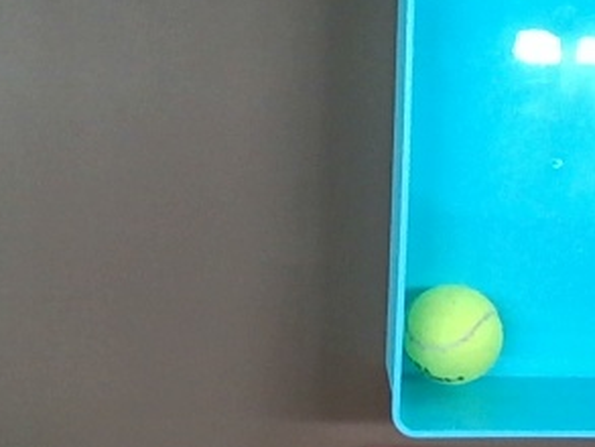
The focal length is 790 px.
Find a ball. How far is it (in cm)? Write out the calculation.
Pixel: (455, 334)
Endpoints: (453, 285), (453, 382)
Apparent span = 382 - 285 = 97 px
Real span ≈ 6.4 cm
Distance from the camera = focal length × real span / apparent span = 790 × 6.4 / 97 = 52.1 cm
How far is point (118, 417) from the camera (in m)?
0.572
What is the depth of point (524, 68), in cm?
53.1
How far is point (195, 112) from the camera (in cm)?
53.6
